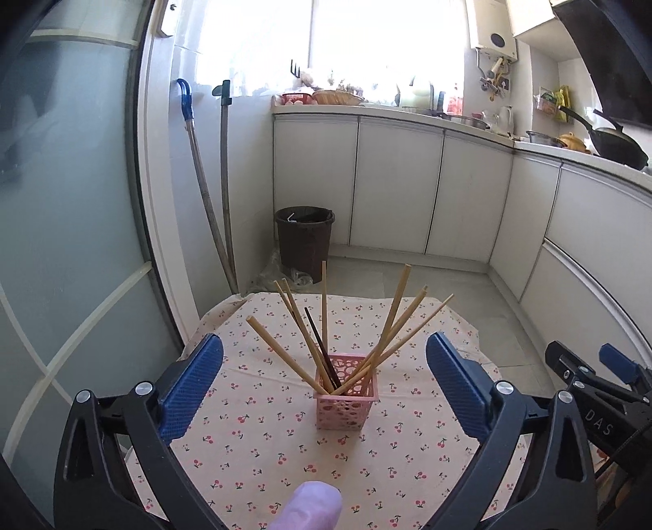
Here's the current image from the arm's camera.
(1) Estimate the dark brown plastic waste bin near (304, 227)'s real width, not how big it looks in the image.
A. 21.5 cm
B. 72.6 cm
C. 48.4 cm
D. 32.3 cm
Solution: A
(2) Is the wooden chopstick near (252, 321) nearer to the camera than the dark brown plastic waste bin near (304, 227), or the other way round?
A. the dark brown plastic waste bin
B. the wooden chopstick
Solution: B
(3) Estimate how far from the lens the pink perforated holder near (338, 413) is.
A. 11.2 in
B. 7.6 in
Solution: A
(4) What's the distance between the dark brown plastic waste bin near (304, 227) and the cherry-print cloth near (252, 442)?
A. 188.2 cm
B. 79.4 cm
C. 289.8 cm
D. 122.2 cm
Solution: B
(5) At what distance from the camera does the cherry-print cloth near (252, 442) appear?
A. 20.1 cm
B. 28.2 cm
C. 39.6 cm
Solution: B
